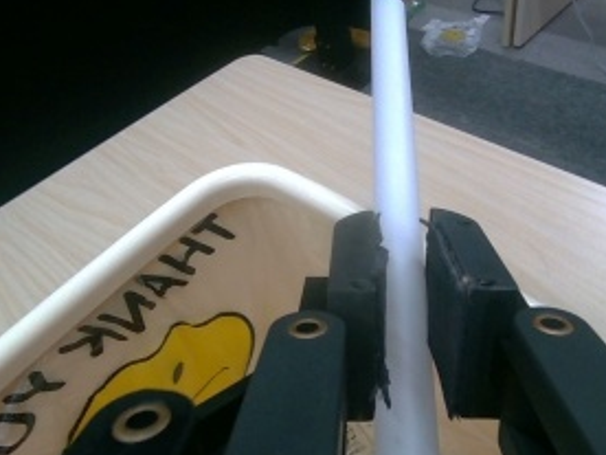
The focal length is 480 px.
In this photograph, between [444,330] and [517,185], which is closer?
[444,330]

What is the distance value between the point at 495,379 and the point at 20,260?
1.311 feet

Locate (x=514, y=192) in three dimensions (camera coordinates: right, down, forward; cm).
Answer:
(15.0, -2.5, 32.2)

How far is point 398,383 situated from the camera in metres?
0.083

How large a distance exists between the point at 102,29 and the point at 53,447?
0.825 meters

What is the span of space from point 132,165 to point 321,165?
173 millimetres

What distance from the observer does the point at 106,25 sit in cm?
84.3

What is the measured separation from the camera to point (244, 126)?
0.442m

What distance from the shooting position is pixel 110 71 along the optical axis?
859 mm

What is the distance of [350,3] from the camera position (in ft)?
4.600

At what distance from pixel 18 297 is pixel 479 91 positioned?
1.347m

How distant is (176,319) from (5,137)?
0.733 meters

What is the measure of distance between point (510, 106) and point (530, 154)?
0.211 m

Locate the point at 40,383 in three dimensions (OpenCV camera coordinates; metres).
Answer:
(-0.078, 0.047, 0.154)

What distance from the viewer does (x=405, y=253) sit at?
9.7 centimetres

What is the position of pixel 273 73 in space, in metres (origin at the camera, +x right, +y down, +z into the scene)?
(-0.029, -0.157, 0.490)

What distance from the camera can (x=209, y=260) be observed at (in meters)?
0.182

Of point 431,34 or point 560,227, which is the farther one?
point 431,34

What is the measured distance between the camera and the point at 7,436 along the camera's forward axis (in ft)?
0.497

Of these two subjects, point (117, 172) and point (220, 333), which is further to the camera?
point (117, 172)

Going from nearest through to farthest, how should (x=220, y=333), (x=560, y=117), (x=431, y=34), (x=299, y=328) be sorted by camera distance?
(x=299, y=328) → (x=220, y=333) → (x=560, y=117) → (x=431, y=34)

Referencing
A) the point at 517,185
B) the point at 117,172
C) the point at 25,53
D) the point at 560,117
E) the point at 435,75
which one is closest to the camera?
the point at 517,185

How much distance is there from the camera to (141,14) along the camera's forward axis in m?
0.886
